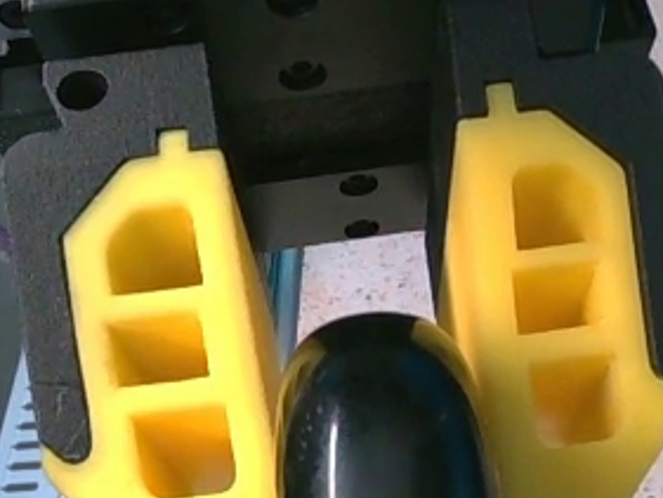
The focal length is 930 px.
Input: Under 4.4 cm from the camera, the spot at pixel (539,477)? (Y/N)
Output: N
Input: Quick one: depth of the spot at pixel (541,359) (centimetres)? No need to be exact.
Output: The camera is 10 cm from the spot at pixel (541,359).
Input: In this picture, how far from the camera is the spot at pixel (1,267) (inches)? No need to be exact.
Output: The spot at pixel (1,267) sits about 21 in away.
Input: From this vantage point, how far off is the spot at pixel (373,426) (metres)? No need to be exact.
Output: Roughly 0.08 m.
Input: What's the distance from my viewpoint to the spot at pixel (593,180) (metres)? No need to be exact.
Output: Somewhere near 0.11 m.
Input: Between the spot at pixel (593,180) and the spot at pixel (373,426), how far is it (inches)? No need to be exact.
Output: roughly 2 in
